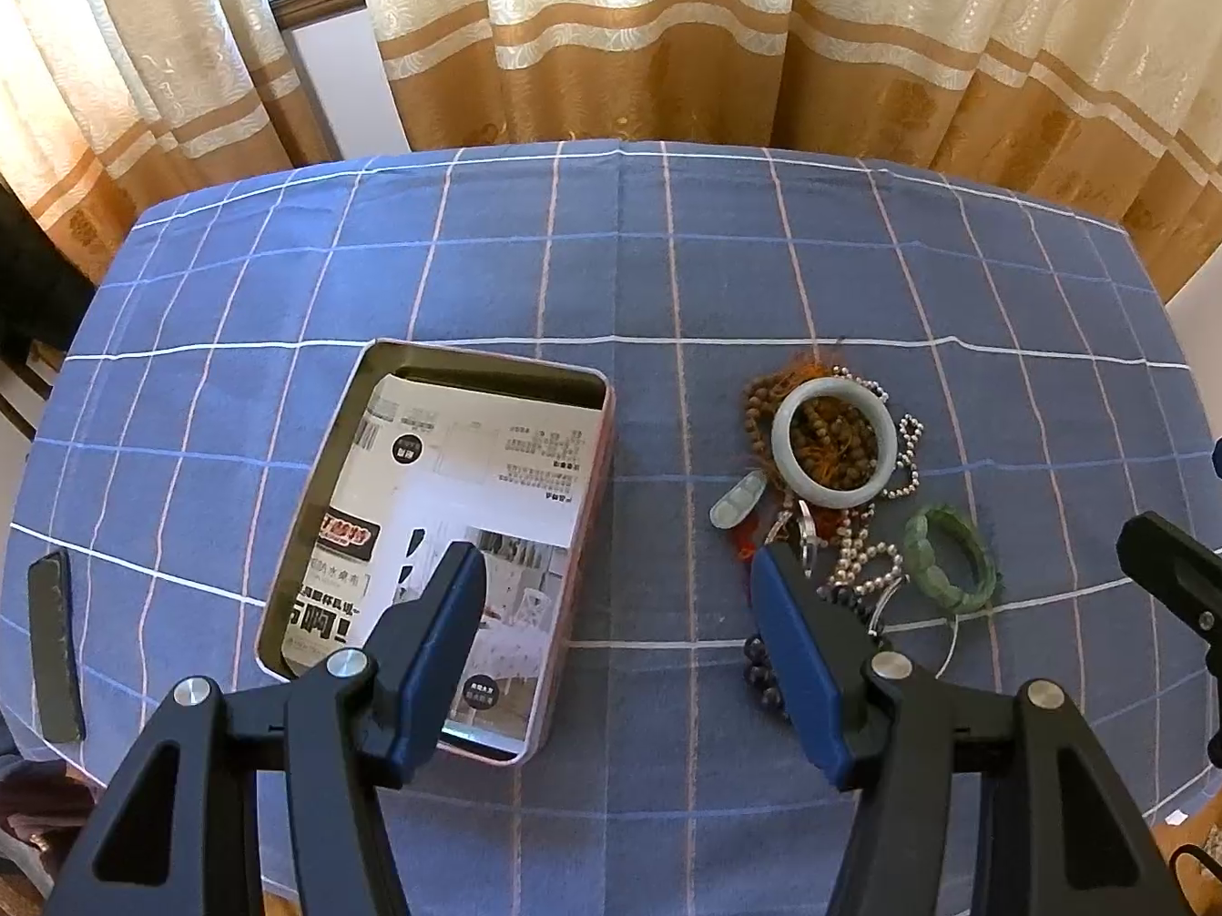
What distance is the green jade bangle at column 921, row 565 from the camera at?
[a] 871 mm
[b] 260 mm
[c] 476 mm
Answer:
[b]
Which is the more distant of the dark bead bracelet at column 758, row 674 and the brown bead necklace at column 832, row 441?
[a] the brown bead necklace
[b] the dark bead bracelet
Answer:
[a]
